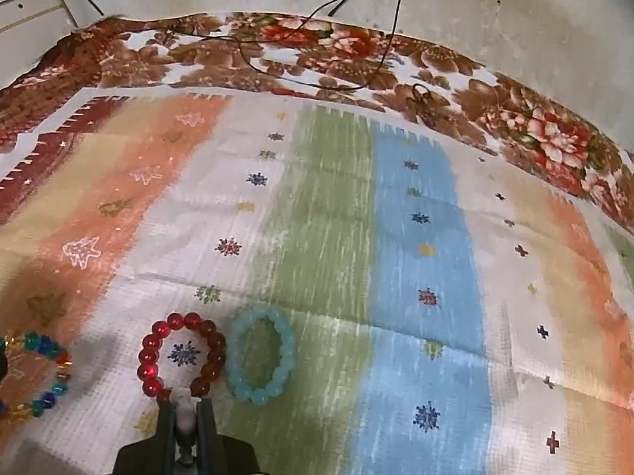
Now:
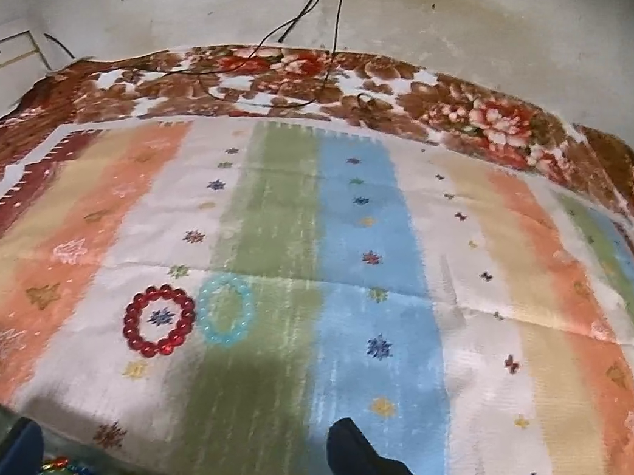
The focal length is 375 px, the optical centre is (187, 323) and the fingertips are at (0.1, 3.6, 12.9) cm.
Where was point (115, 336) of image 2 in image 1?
[128, 375]
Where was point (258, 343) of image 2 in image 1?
[294, 402]
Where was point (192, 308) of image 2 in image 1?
[222, 348]
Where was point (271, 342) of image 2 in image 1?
[309, 402]
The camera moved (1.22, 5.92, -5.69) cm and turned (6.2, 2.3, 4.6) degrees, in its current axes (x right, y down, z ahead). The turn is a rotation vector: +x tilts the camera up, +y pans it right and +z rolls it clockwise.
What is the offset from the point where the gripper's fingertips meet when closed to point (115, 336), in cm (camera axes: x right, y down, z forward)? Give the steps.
Same point in image 1: (128, 375)
Lens distortion: small
Without the rotation = (128, 375) rotated by (-6.2, -2.3, -4.6) degrees = (117, 423)
Disparity in y = 423 - 336 = 87 px
Pixels from centre = 423 - 323 = 100 px
Depth = (focal length · move down - pixels from centre · move ahead) / disparity = (375 · 5.92 - 100 · (-5.69)) / 87 = (2220 - (-569)) / 87 = 2789 / 87 = 32.1 cm
Right of the camera = (x - centre x) · depth / focal length = (115 - 187) · 32.1 / 375 = -6.2 cm
Down from the camera = (y - centre y) · depth / focal length = (336 - 323) · 32.1 / 375 = 1.1 cm
From the fingertips = (right, down, depth) - fingertips = (-6.2, 1.1, 32.1) - (0.1, 3.6, 12.9) = (-6.3, -2.5, 19.2) cm
Is that point where the fingertips would close? no
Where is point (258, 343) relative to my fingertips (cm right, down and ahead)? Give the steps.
Same point in image 1: (294, 402)
Lens distortion: small
Without the rotation = (294, 402) rotated by (-6.2, -2.3, -4.6) degrees = (288, 436)
Disparity in y = 436 - 343 = 93 px
Pixels from centre = 436 - 323 = 113 px
Depth = (focal length · move down - pixels from centre · move ahead) / disparity = (375 · 5.92 - 113 · (-5.69)) / 93 = (2220 - (-642.97)) / 93 = 2862.97 / 93 = 30.8 cm
Right of the camera = (x - centre x) · depth / focal length = (258 - 187) · 30.8 / 375 = 5.8 cm
Down from the camera = (y - centre y) · depth / focal length = (343 - 323) · 30.8 / 375 = 1.6 cm
From the fingertips = (right, down, depth) - fingertips = (5.8, 1.6, 30.8) - (0.1, 3.6, 12.9) = (5.7, -2.0, 17.9) cm
Is that point where the fingertips would close? no
